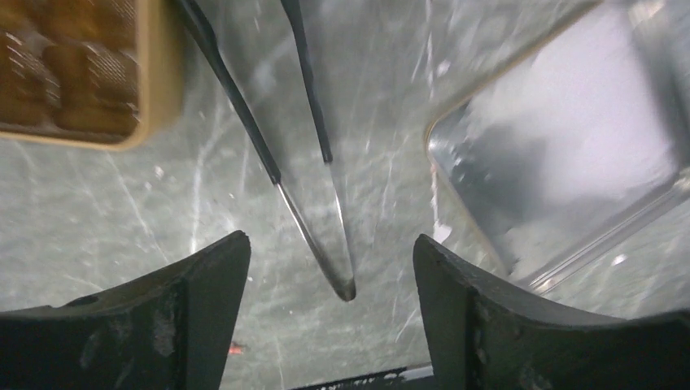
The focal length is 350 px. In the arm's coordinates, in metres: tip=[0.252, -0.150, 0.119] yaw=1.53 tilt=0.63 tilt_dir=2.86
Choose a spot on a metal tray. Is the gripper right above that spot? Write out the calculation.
Metal tray: pixel (559, 152)
Where the gripper would land: (310, 180)
Gap right in the picture ~ 0.193 m
Gap up in the picture ~ 0.020 m
Picture right, in the arm's axes = (cos(yaw), sin(yaw)) = (cos(1.53), sin(1.53)) = (0.041, 0.999)
Picture up, in the arm's axes = (-sin(yaw), cos(yaw)) = (-0.999, 0.041)
Move = gap right * picture right + gap up * picture up = 0.193 * (0.041, 0.999) + 0.020 * (-0.999, 0.041) = (-0.012, 0.194) m
Target = tip + move = (0.252, -0.150) + (-0.012, 0.194) = (0.240, 0.044) m
Length of the move = sqrt((-0.012)**2 + 0.194**2) = 0.194 m
Lined up (within 0.02 m)? 0.194 >= 0.02, so no
